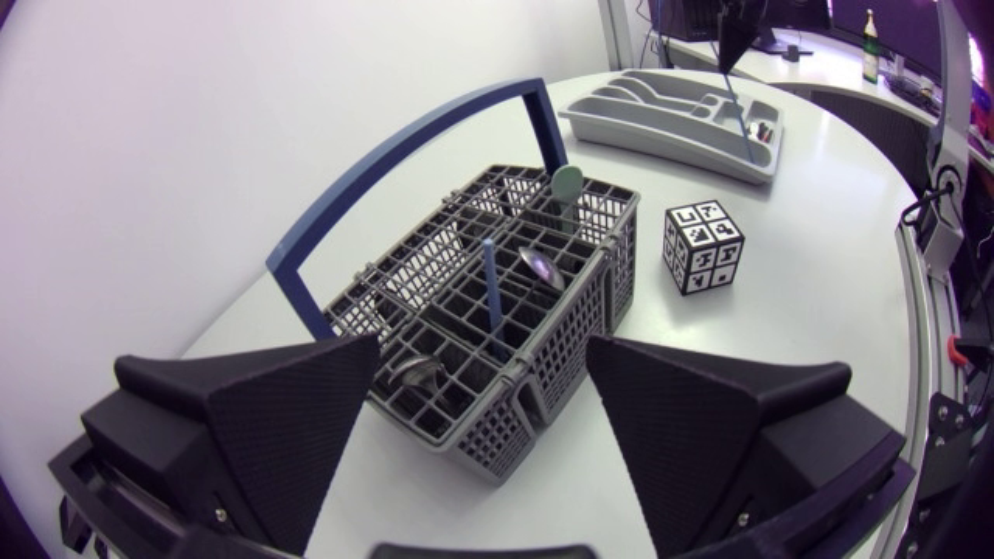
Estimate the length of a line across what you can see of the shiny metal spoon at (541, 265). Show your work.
True size ≈ 3.0 cm
Opposite edges: (524, 247), (563, 287)
Size in pixels = √((563 - 524)² + (287 - 247)²) = 56 px
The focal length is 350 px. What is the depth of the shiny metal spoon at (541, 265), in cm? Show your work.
Distance from the camera = focal length · true size / size in pixels = 350 · 3.0 / 56 = 18.8 cm
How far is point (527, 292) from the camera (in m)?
0.201
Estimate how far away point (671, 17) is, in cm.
97.1
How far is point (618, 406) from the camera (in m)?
0.086
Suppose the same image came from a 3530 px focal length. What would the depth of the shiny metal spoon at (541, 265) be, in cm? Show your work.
Distance from the camera = focal length · true size / size in pixels = 3530 · 3.0 / 56 = 189.1 cm
